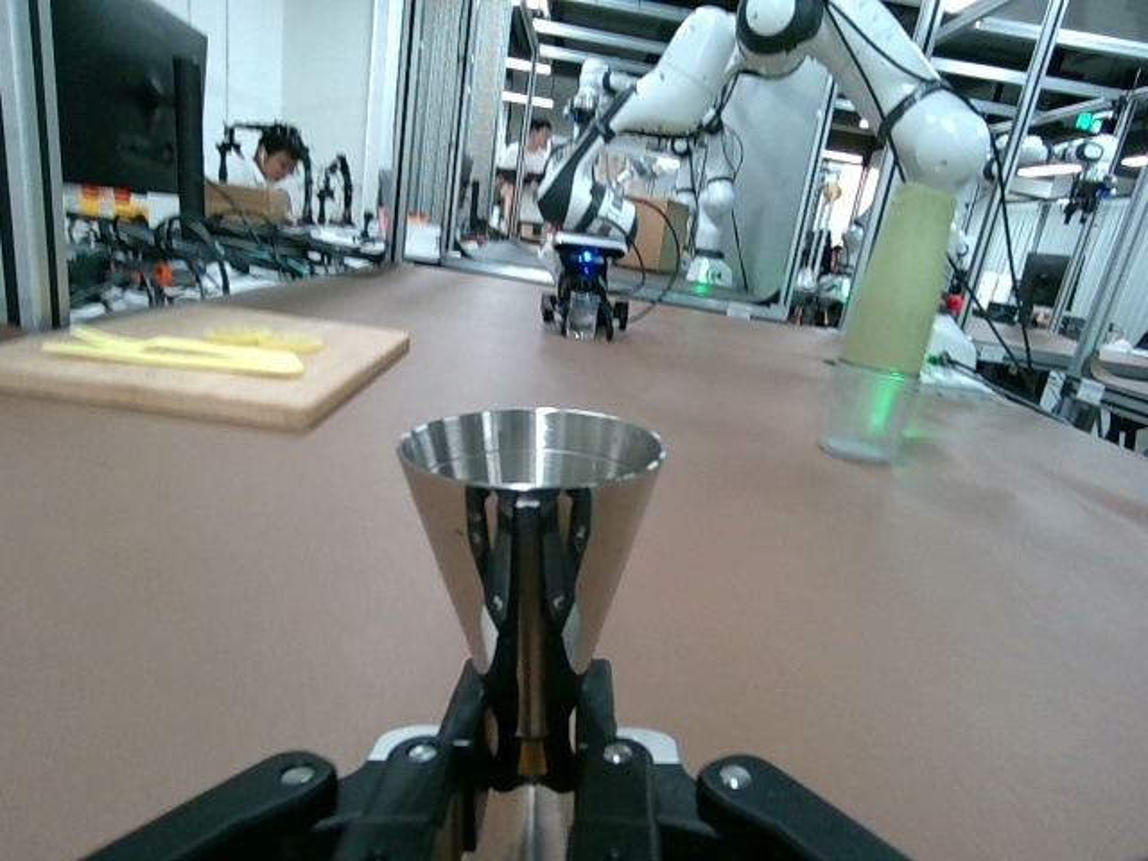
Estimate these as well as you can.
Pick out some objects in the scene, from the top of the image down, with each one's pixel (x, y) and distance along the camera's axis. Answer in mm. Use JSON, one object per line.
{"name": "black computer monitor", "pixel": [130, 74], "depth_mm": 1095}
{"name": "clear plastic cup", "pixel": [583, 305], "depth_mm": 1062}
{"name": "light green cylinder", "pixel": [888, 327], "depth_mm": 584}
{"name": "yellow plastic utensil", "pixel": [90, 341], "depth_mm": 520}
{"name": "wooden cutting board", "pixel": [352, 356], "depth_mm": 634}
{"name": "clear plastic cup", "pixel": [867, 413], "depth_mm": 608}

